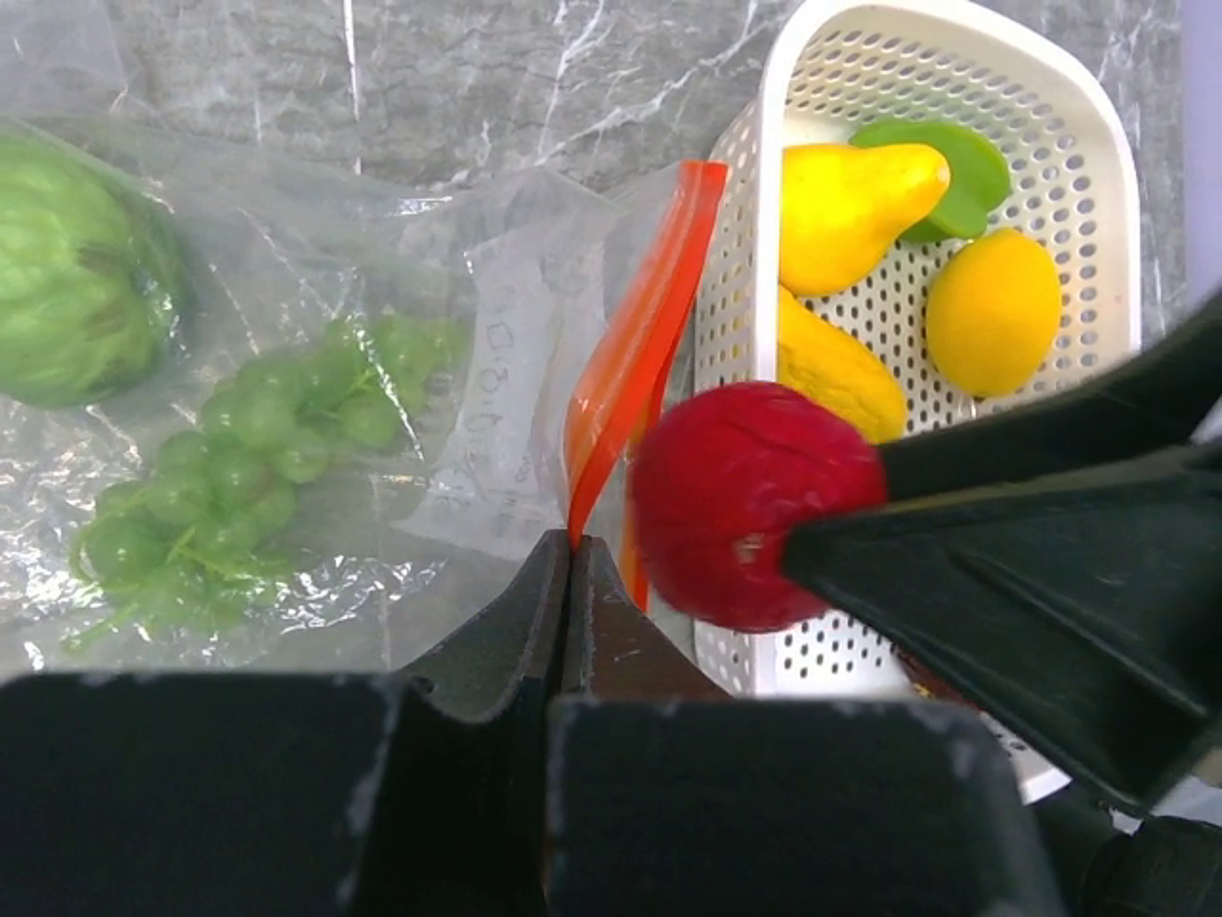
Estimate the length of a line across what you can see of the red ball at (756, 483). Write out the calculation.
Real size ≈ 5.9 cm
Endpoints: (687, 613), (803, 397)
Size in the image = √((803 - 687)² + (613 - 397)²) = 245 px
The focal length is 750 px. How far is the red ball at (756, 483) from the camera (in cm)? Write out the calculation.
Depth = focal length · real size / size in the image = 750 · 5.9 / 245 = 18.1 cm
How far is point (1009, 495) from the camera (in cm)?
14.3
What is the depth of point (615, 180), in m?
0.346
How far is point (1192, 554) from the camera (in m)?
0.133
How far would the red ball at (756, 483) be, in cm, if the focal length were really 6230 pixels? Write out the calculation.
Depth = focal length · real size / size in the image = 6230 · 5.9 / 245 = 150.0 cm
